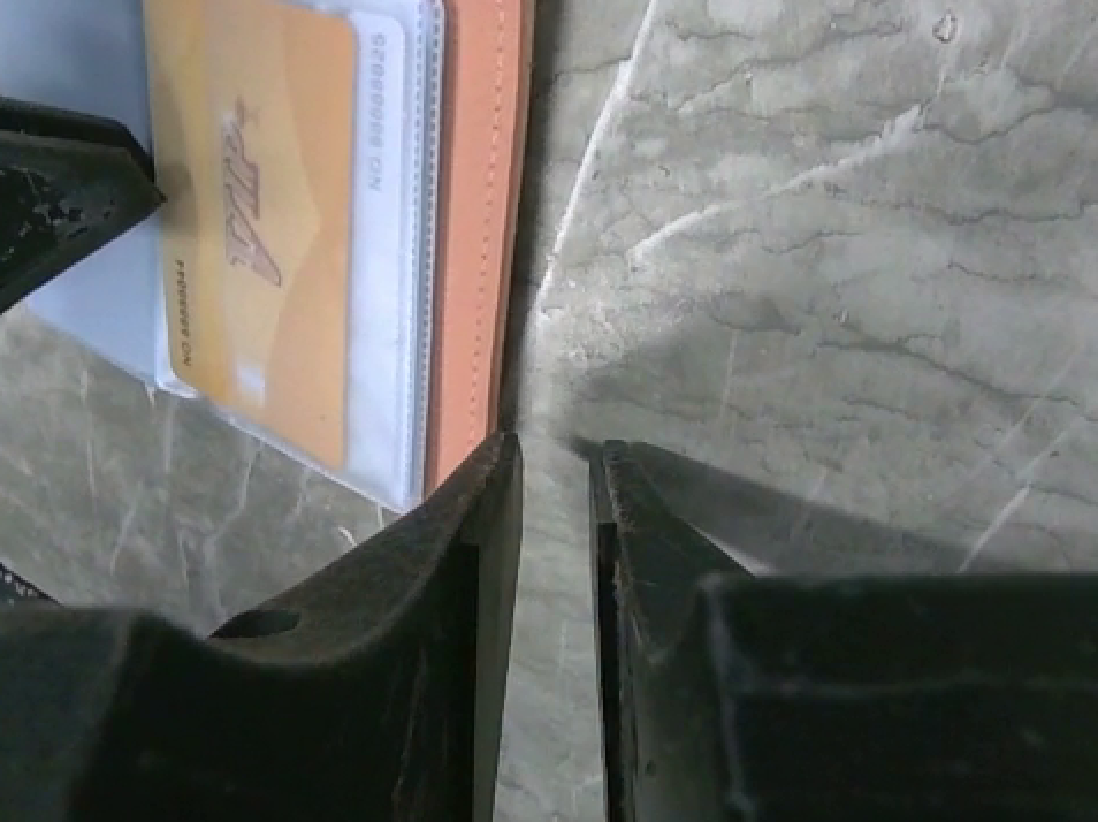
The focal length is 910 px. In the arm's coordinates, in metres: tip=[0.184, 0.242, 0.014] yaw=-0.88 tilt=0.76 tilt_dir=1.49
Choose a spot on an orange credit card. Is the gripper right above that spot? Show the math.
Orange credit card: pixel (247, 72)
Going straight down, the gripper lands at: (588, 434)
Offset right in the image ≈ -0.063 m
Offset up in the image ≈ 0.056 m
Image right, in the arm's axes = (cos(yaw), sin(yaw)) = (cos(-0.88), sin(-0.88)) = (0.637, -0.771)
Image up, in the arm's axes = (-sin(yaw), cos(yaw)) = (0.771, 0.637)
Move = offset right * image right + offset up * image up = -0.063 * (0.637, -0.771) + 0.056 * (0.771, 0.637) = (0.003, 0.084) m
Target = tip + move = (0.184, 0.242) + (0.003, 0.084) = (0.187, 0.326) m
Length of the move = sqrt(0.003^2 + 0.084^2) = 0.084 m
Lined up (within 0.02 m)? 0.084 >= 0.02, so no
